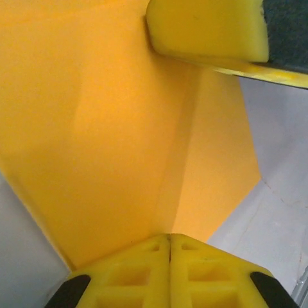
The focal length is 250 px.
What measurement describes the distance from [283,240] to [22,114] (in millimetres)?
166

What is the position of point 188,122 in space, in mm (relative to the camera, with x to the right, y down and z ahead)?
(13, -12, 97)

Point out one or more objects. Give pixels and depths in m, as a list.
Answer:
- paper (88, 128): 0.073 m

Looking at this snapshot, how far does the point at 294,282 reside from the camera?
18.0 centimetres

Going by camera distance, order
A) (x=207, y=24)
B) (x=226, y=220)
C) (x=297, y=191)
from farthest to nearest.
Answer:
(x=297, y=191) → (x=226, y=220) → (x=207, y=24)

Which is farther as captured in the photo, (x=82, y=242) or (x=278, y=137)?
(x=278, y=137)

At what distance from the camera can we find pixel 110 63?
0.075m

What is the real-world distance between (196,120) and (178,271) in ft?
0.185

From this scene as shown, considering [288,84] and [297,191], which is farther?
[297,191]

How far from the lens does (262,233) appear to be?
0.142 metres

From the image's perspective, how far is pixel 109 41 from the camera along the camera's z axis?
0.241 feet

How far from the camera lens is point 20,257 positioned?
0.216 ft

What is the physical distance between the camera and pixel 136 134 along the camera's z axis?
0.272 feet

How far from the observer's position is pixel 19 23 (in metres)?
0.060

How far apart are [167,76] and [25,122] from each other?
48 mm

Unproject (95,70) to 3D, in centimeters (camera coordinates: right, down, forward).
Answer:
(-1.7, -2.4, 7.2)

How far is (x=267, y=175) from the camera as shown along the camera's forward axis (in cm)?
13.9

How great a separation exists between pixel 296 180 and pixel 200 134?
101mm
